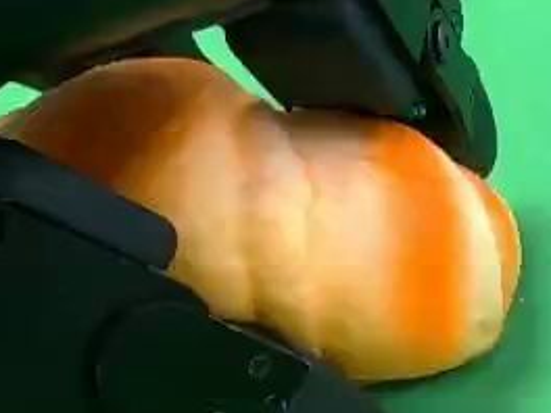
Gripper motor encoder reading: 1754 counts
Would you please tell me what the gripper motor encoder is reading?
The gripper motor encoder is reading 1754 counts.

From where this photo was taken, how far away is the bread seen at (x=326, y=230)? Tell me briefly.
120 mm, roughly.

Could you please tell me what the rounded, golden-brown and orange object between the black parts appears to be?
It appears to be a bread roll or a similar bread-like item.

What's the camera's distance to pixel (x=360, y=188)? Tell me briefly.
Depth: 122 mm.

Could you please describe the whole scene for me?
A rounded item that looks like a bread roll, golden and pale with an orange band, is close to the camera between the dark jaws of a gripper. The surface behind it is plain green. No other objects are clearly visible.

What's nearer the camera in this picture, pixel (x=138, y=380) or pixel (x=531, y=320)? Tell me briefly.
Pixel (x=138, y=380) is the nearer one.

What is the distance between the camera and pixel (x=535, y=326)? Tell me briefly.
Looks like 147 mm.

